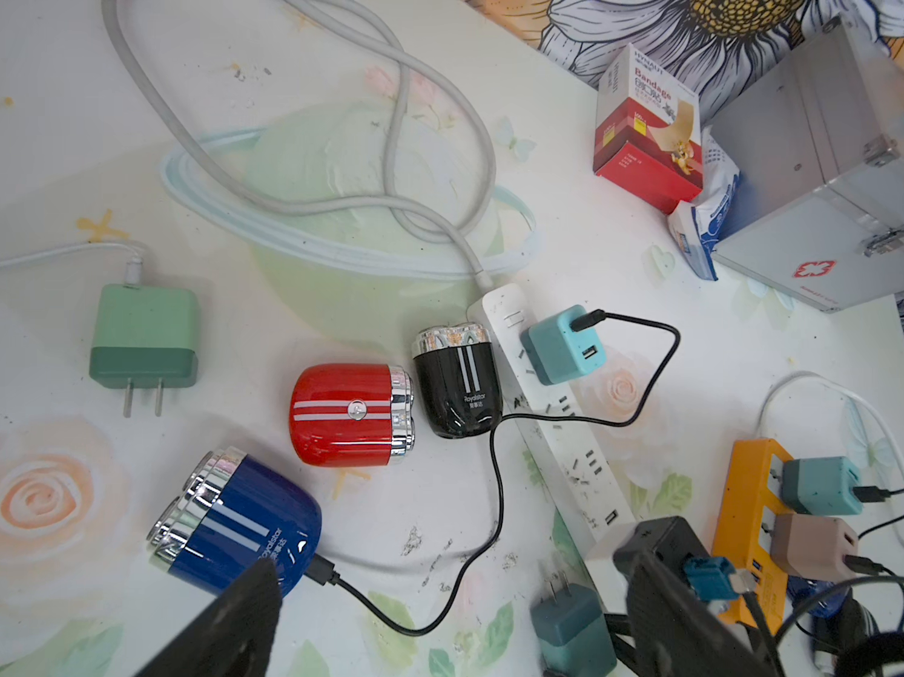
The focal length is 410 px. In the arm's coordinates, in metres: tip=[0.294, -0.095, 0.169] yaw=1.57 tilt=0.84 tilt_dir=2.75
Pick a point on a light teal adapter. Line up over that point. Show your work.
Light teal adapter: pixel (562, 342)
Spot straight below the gripper: (348, 521)
Offset right in the image: about 0.115 m
Offset up in the image: about 0.100 m
Image right, in the arm's axes = (cos(yaw), sin(yaw)) = (cos(1.57), sin(1.57)) = (0.001, 1.000)
Image up, in the arm's axes = (-sin(yaw), cos(yaw)) = (-1.000, 0.001)
Move = offset right * image right + offset up * image up = 0.115 * (0.001, 1.000) + 0.100 * (-1.000, 0.001) = (-0.100, 0.115) m
New position = tip + move = (0.294, -0.095) + (-0.100, 0.115) = (0.194, 0.020) m
Length of the move = sqrt((-0.100)^2 + 0.115^2) = 0.152 m
Lined up to begin with (within 0.02 m)? 0.152 >= 0.02, so no
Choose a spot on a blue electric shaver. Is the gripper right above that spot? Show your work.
Blue electric shaver: pixel (241, 522)
Spot straight below the gripper: (348, 521)
Offset right in the image: about -0.054 m
Offset up in the image: about 0.004 m
Image right, in the arm's axes = (cos(yaw), sin(yaw)) = (cos(1.57), sin(1.57)) = (0.001, 1.000)
Image up, in the arm's axes = (-sin(yaw), cos(yaw)) = (-1.000, 0.001)
Move = offset right * image right + offset up * image up = -0.054 * (0.001, 1.000) + 0.004 * (-1.000, 0.001) = (-0.004, -0.054) m
New position = tip + move = (0.294, -0.095) + (-0.004, -0.054) = (0.290, -0.149) m
Length of the move = sqrt((-0.004)^2 + (-0.054)^2) = 0.054 m
Lined up (within 0.02 m)? 0.054 >= 0.02, so no
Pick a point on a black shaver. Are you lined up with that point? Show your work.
Black shaver: pixel (456, 389)
Spot straight below the gripper: (348, 521)
Offset right in the image: about 0.058 m
Offset up in the image: about 0.074 m
Image right, in the arm's axes = (cos(yaw), sin(yaw)) = (cos(1.57), sin(1.57)) = (0.001, 1.000)
Image up, in the arm's axes = (-sin(yaw), cos(yaw)) = (-1.000, 0.001)
Move = offset right * image right + offset up * image up = 0.058 * (0.001, 1.000) + 0.074 * (-1.000, 0.001) = (-0.074, 0.058) m
New position = tip + move = (0.294, -0.095) + (-0.074, 0.058) = (0.220, -0.037) m
Length of the move = sqrt((-0.074)^2 + 0.058^2) = 0.094 m
Lined up (within 0.02 m)? 0.094 >= 0.02, so no
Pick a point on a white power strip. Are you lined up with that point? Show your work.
White power strip: pixel (556, 440)
Spot straight below the gripper: (348, 521)
Offset right in the image: about 0.137 m
Offset up in the image: about 0.047 m
Image right, in the arm's axes = (cos(yaw), sin(yaw)) = (cos(1.57), sin(1.57)) = (0.001, 1.000)
Image up, in the arm's axes = (-sin(yaw), cos(yaw)) = (-1.000, 0.001)
Move = offset right * image right + offset up * image up = 0.137 * (0.001, 1.000) + 0.047 * (-1.000, 0.001) = (-0.047, 0.137) m
New position = tip + move = (0.294, -0.095) + (-0.047, 0.137) = (0.247, 0.042) m
Length of the move = sqrt((-0.047)^2 + 0.137^2) = 0.145 m
Lined up (within 0.02 m)? 0.145 >= 0.02, so no
